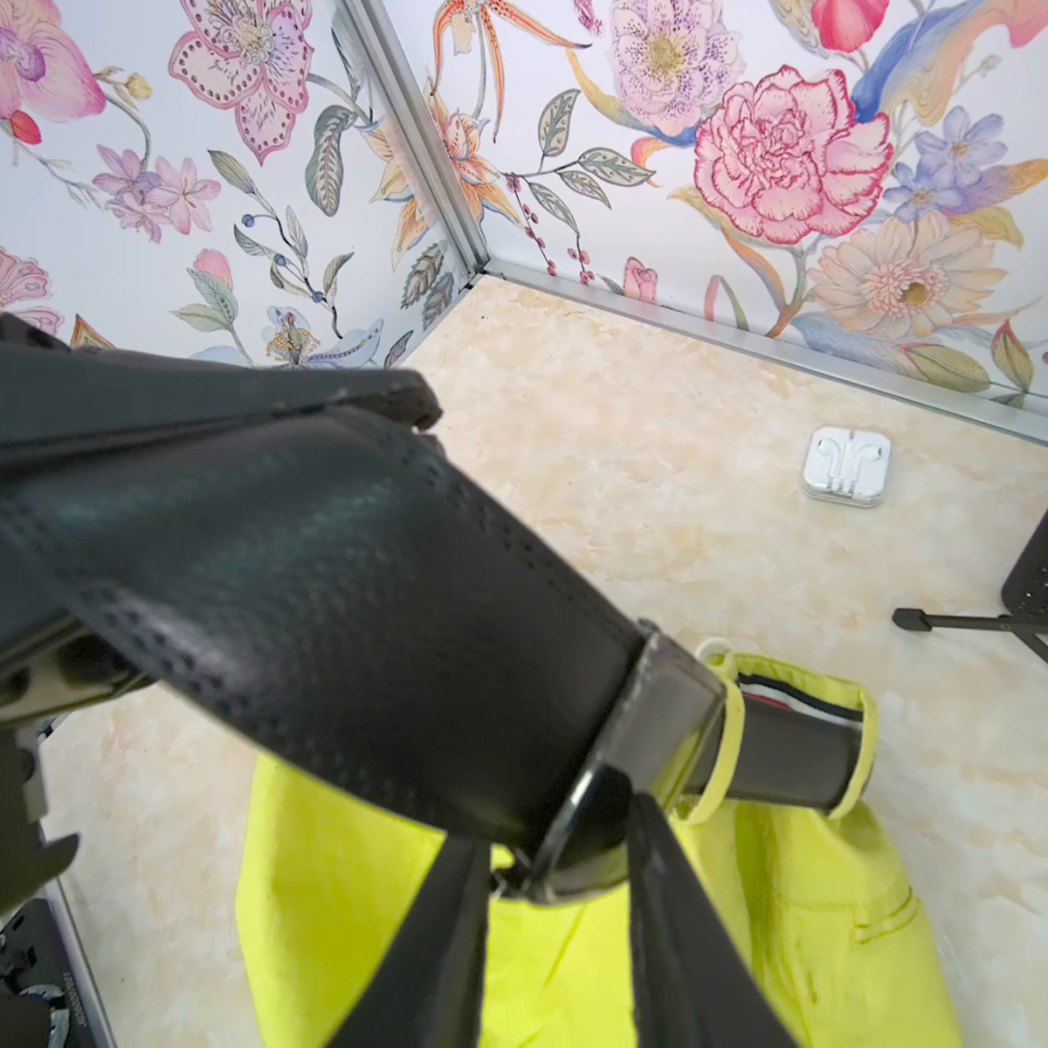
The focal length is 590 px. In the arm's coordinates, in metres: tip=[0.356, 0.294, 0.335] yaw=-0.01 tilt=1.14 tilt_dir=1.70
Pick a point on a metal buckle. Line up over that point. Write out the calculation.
Metal buckle: pixel (654, 736)
Spot straight below the gripper: (560, 836)
Offset right in the image ≈ 0.019 m
Offset up in the image ≈ 0.009 m
Image right, in the arm's axes = (cos(yaw), sin(yaw)) = (cos(-0.01), sin(-0.01)) = (1.000, -0.010)
Image up, in the arm's axes = (-sin(yaw), cos(yaw)) = (0.010, 1.000)
Move = offset right · image right + offset up · image up = 0.019 · (1.000, -0.010) + 0.009 · (0.010, 1.000) = (0.019, 0.009) m
Goal = tip + move = (0.356, 0.294) + (0.019, 0.009) = (0.375, 0.303) m
Length of the move = √(0.019² + 0.009²) = 0.021 m
Lined up before the move (within 0.02 m)? 0.021 ≥ 0.02, so no
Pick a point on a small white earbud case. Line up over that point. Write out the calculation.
Small white earbud case: pixel (846, 467)
Spot straight below the gripper: (560, 836)
Offset right in the image ≈ 0.143 m
Offset up in the image ≈ 0.279 m
Image right, in the arm's axes = (cos(yaw), sin(yaw)) = (cos(-0.01), sin(-0.01)) = (1.000, -0.010)
Image up, in the arm's axes = (-sin(yaw), cos(yaw)) = (0.010, 1.000)
Move = offset right · image right + offset up · image up = 0.143 · (1.000, -0.010) + 0.279 · (0.010, 1.000) = (0.146, 0.278) m
Goal = tip + move = (0.356, 0.294) + (0.146, 0.278) = (0.502, 0.572) m
Length of the move = √(0.146² + 0.278²) = 0.314 m
Lined up before the move (within 0.02 m)? 0.314 ≥ 0.02, so no
